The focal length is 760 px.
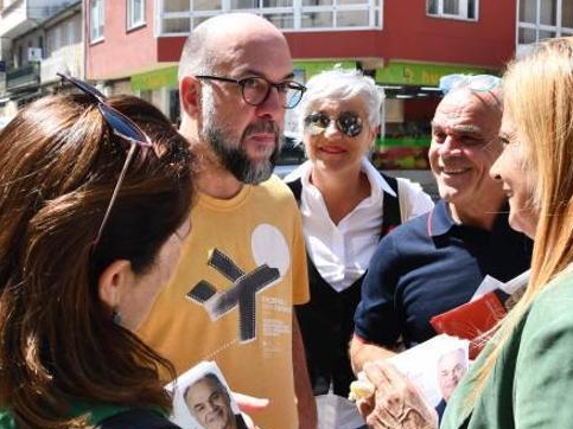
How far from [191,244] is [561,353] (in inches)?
47.4

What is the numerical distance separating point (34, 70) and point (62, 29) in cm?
302

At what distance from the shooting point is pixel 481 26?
70.9 feet

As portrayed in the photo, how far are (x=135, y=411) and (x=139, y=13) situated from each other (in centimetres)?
2382

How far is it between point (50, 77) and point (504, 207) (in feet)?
110

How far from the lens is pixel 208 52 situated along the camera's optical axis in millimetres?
2321

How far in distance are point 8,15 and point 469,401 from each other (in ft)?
134

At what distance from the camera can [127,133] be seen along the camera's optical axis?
3.74 feet

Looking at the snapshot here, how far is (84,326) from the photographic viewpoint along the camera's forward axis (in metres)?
1.08

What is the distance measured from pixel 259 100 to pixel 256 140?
12 cm

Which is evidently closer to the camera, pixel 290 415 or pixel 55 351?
pixel 55 351

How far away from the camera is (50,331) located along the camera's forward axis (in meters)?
1.06

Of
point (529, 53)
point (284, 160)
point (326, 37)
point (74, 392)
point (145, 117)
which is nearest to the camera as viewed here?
point (74, 392)

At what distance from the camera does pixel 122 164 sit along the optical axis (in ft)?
3.67

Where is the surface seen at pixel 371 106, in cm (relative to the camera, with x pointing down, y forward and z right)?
(-44, 310, 35)

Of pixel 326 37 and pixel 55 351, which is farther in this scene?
pixel 326 37

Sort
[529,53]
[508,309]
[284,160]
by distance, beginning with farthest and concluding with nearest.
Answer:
1. [284,160]
2. [508,309]
3. [529,53]

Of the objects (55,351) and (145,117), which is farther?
(145,117)

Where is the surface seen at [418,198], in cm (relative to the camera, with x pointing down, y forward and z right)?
(-7, 314, 54)

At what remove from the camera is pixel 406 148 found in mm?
21417

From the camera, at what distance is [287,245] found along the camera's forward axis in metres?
2.42

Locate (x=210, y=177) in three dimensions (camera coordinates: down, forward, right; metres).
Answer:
(-0.11, 2.26, -0.23)

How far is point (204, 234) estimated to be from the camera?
2.18 m
